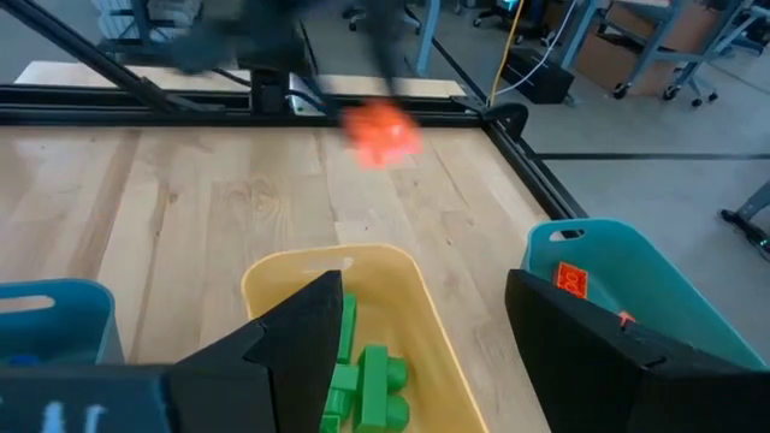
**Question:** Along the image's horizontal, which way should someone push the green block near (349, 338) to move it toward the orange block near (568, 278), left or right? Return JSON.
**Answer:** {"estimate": "right"}

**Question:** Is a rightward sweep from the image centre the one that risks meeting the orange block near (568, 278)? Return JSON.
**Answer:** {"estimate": "yes"}

